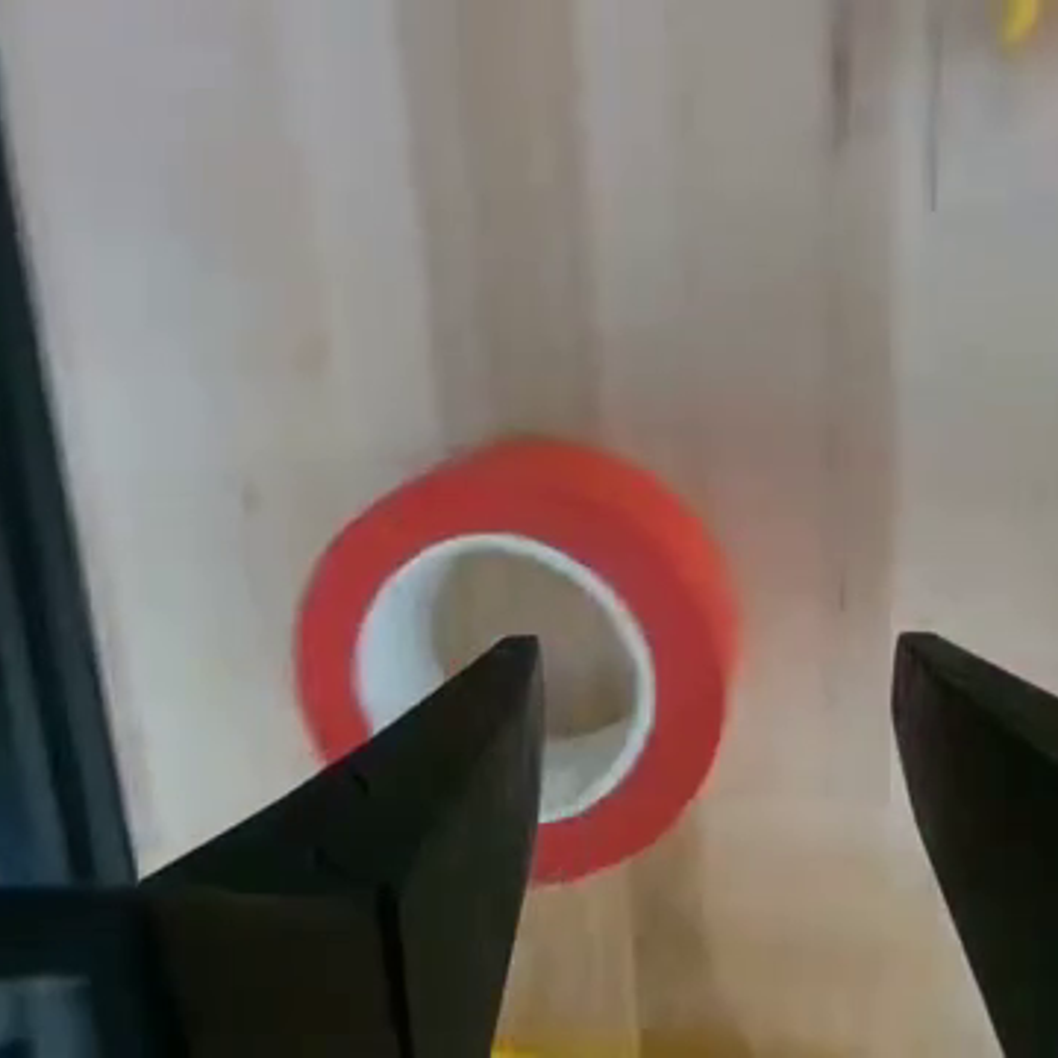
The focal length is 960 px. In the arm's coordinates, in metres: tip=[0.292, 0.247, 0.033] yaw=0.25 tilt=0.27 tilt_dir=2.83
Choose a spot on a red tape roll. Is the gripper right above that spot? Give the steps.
Red tape roll: pixel (695, 624)
Spot straight below the gripper: (775, 597)
Error right in the image ≈ -0.009 m
Error up in the image ≈ 0.002 m
Image right, in the arm's axes = (cos(yaw), sin(yaw)) = (cos(0.25), sin(0.25)) = (0.969, 0.247)
Image up, in the arm's axes = (-sin(yaw), cos(yaw)) = (-0.247, 0.969)
Move = error right · image right + error up · image up = -0.009 · (0.969, 0.247) + 0.002 · (-0.247, 0.969) = (-0.009, 0.000) m
Goal = tip + move = (0.292, 0.247) + (-0.009, 0.000) = (0.283, 0.247) m
Length of the move = √((-0.009)² + 0.000²) = 0.009 m
Lined up (within 0.02 m)? 0.009 < 0.02, so yes
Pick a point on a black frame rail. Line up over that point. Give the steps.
Black frame rail: pixel (10, 442)
Spot straight below the gripper: (775, 597)
Error right in the image ≈ -0.129 m
Error up in the image ≈ 0.021 m
Image right, in the arm's axes = (cos(yaw), sin(yaw)) = (cos(0.25), sin(0.25)) = (0.969, 0.247)
Image up, in the arm's axes = (-sin(yaw), cos(yaw)) = (-0.247, 0.969)
Move = error right · image right + error up · image up = -0.129 · (0.969, 0.247) + 0.021 · (-0.247, 0.969) = (-0.130, -0.012) m
Goal = tip + move = (0.292, 0.247) + (-0.130, -0.012) = (0.162, 0.235) m
Length of the move = √((-0.130)² + (-0.012)²) = 0.131 m
Lined up already (within 0.02 m)? 0.131 ≥ 0.02, so no
